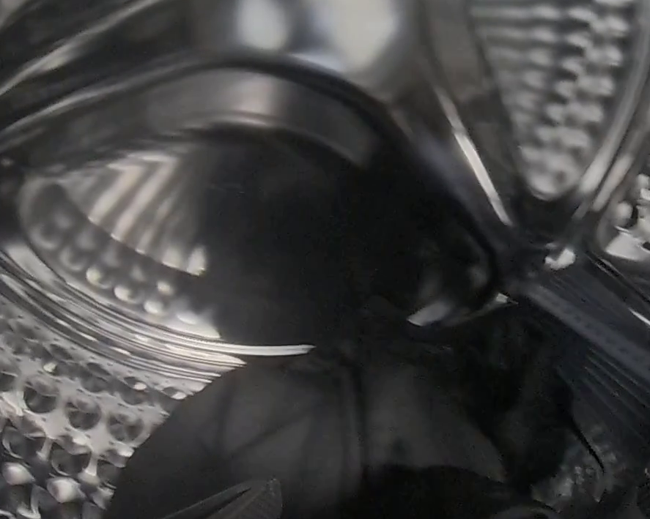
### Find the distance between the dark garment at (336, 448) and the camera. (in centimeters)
16.3 centimeters

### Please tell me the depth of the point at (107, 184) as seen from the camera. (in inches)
8.9 inches

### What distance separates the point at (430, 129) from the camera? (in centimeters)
21.6 centimeters

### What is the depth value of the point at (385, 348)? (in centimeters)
23.9 centimeters

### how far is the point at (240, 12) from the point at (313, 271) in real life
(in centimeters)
16.2 centimeters

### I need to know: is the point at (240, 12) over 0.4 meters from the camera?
no

